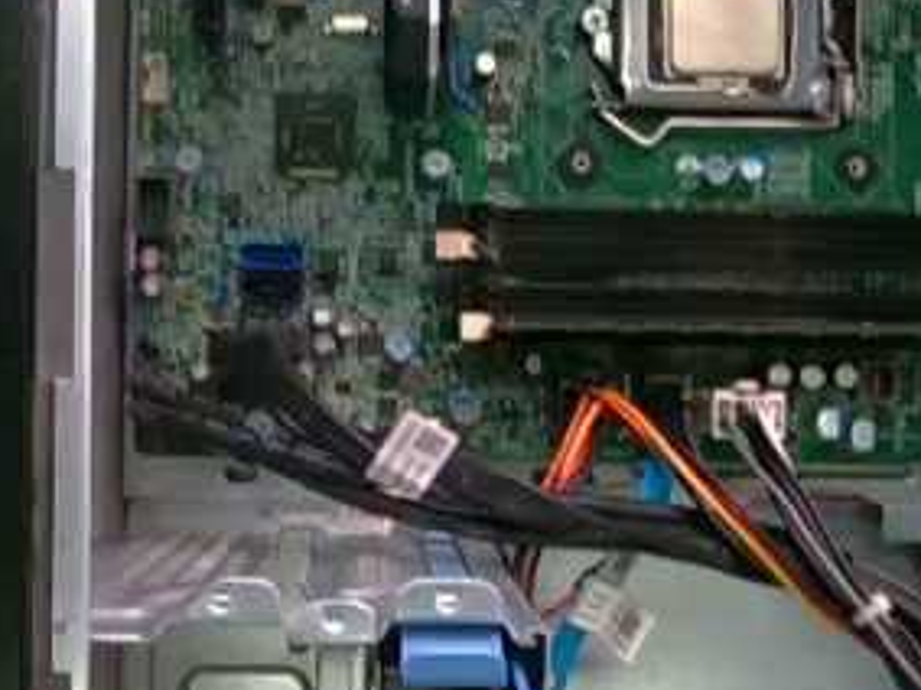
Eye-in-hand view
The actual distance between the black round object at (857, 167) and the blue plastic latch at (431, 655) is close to 21.4 cm.
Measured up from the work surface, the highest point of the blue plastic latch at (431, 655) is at 16.2 cm.
